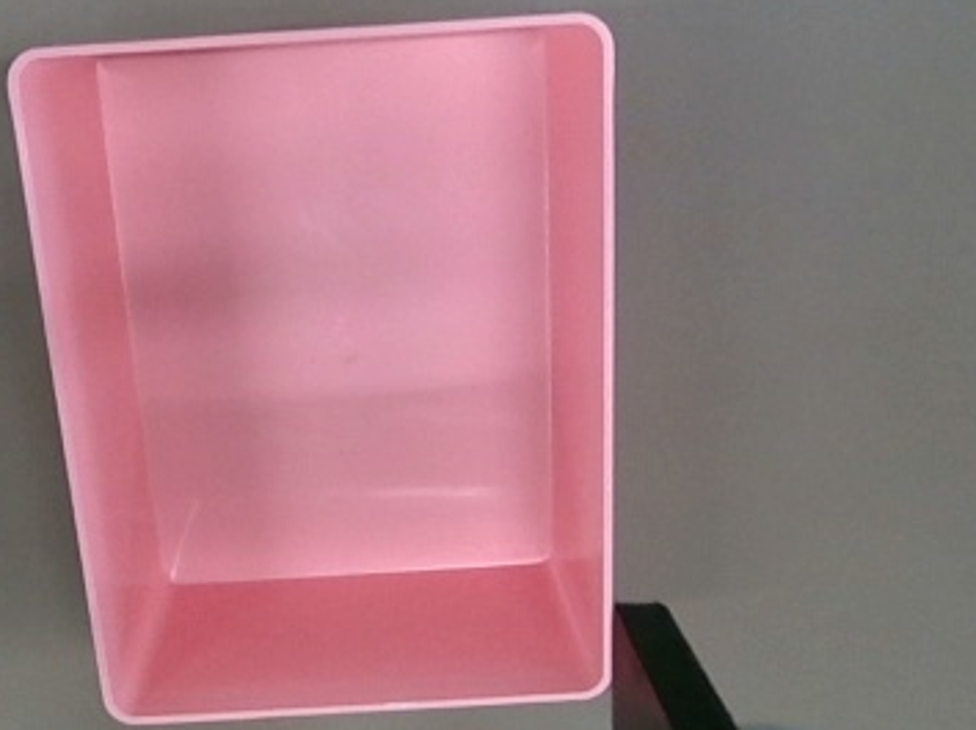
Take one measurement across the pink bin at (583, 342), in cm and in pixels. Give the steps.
Real span ≈ 32.4 cm
Edge pixels: (309, 34), (350, 708)
Span in pixels = sqrt((350 - 309)^2 + (708 - 34)^2) = 675 px
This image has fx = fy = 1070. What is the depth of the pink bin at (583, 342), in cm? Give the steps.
Distance = focal length * real span / span in pixels = 1070 * 32.4 / 675 = 51.4 cm
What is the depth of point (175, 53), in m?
0.517
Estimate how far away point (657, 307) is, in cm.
55.4
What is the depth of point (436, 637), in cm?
54.4
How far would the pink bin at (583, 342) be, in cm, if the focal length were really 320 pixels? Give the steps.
Distance = focal length * real span / span in pixels = 320 * 32.4 / 675 = 15.4 cm
